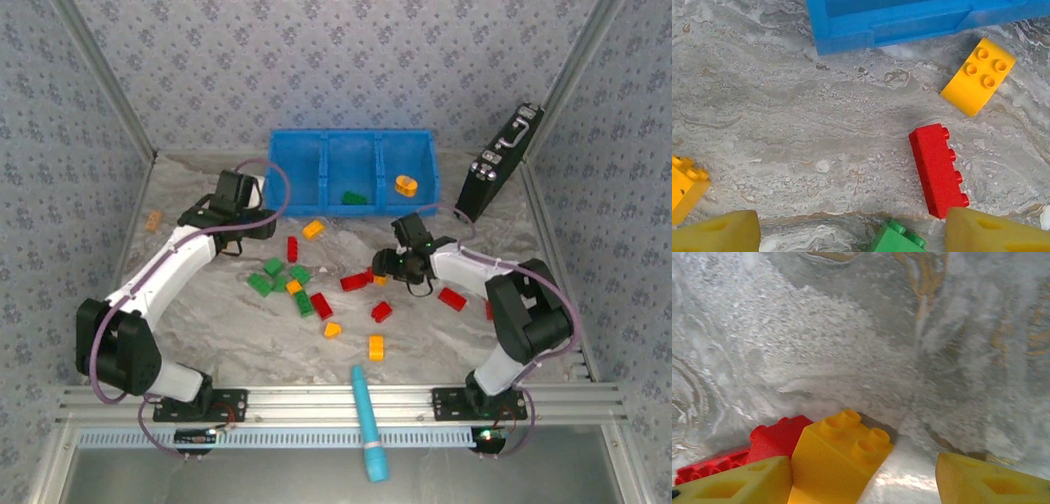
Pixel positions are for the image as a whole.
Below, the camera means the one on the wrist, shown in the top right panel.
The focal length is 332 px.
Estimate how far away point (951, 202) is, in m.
0.224
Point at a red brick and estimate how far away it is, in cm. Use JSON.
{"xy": [939, 169], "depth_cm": 22.9}
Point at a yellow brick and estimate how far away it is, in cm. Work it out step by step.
Pixel: (978, 76)
Edge pixels: (957, 106), (1001, 48)
Span in the image = √((1001 - 957)² + (106 - 48)²) = 73 px
Real span ≈ 5.8 cm
Distance from the camera = focal length · real span / span in the image = 332 · 5.8 / 73 = 26.4 cm
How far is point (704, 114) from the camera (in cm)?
27.4
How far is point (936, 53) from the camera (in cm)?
28.1
